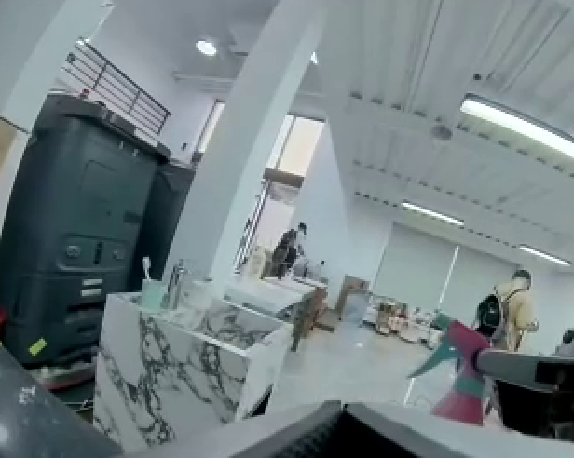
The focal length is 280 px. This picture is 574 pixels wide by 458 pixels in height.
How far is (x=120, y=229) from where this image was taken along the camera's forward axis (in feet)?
3.628

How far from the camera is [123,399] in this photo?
0.679 meters

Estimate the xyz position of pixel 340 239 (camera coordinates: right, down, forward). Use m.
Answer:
(0.846, 0.156, 4.470)

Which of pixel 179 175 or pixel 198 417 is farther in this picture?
pixel 179 175

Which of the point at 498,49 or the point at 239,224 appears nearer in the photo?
the point at 239,224

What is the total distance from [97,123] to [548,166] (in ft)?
12.812

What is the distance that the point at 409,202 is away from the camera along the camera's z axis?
13.609 ft

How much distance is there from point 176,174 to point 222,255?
20.84 inches

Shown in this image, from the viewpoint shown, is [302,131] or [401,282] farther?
[302,131]

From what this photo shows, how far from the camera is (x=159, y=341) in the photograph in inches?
26.42

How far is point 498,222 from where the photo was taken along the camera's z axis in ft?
11.902

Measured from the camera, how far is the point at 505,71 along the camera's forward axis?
1.691m

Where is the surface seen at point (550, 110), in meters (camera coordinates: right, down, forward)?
(2.201, -1.139, 1.740)

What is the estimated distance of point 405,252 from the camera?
407.2 centimetres

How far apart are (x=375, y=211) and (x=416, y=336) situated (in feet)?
6.964

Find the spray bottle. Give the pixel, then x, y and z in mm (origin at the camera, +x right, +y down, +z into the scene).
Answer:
(463, 380), at (161, 141, 205)

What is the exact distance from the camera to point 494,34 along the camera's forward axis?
4.668 feet

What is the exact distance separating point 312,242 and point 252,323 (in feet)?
11.645
